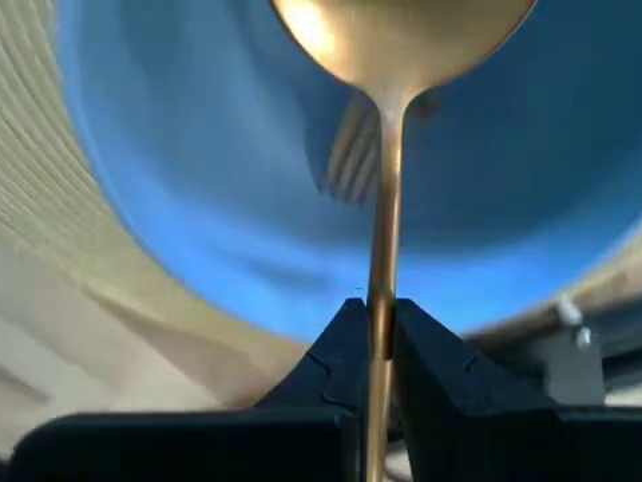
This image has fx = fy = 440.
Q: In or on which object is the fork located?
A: The round blue dish.
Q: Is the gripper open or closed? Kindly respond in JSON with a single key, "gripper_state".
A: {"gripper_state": "closed"}
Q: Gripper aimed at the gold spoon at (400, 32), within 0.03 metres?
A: no
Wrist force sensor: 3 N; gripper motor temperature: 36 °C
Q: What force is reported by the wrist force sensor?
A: The wrist force sensor reports a force of 3 N.
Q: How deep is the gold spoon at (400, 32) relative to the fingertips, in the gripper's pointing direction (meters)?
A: 0.02
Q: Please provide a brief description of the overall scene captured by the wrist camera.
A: A gold-coloured spoon extends through the centre of the view, between the dark fingers of a gripper. Behind it is a blurred, round blue dish in which a fork is partly visible. The dish rests on a pale, ribbed surface.
